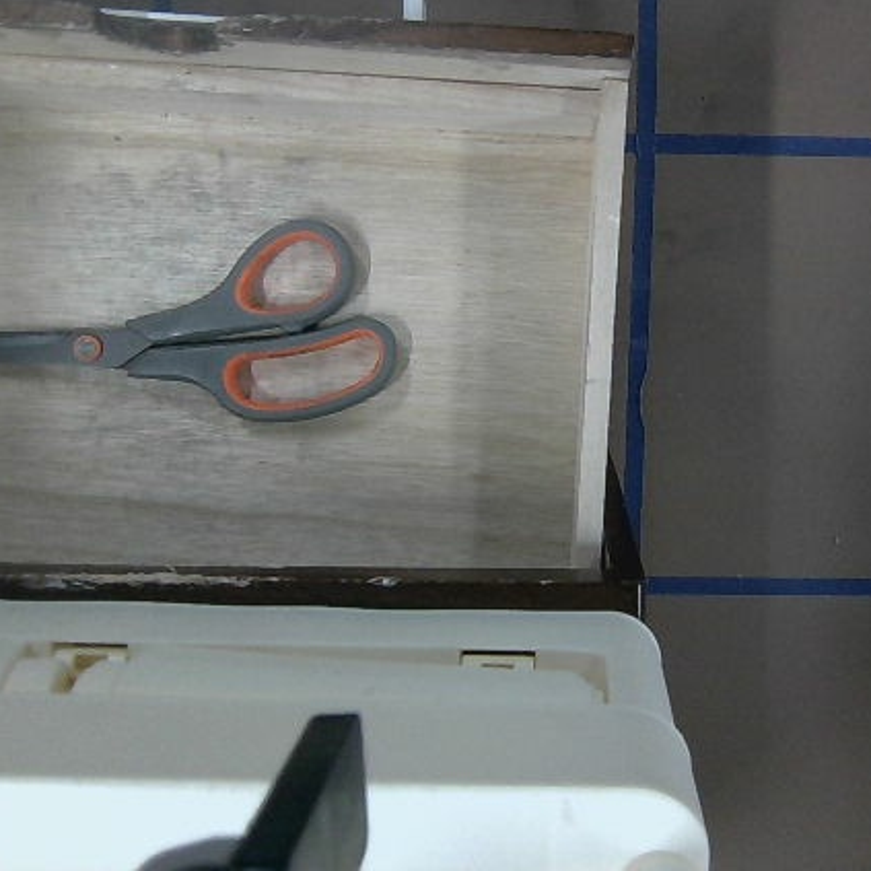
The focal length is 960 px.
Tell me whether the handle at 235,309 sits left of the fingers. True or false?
true

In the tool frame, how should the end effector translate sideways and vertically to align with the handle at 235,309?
The gripper should go 14.8 centimeters to the left and 6.3 centimeters up.

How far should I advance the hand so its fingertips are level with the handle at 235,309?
It's 22.2 centimeters.

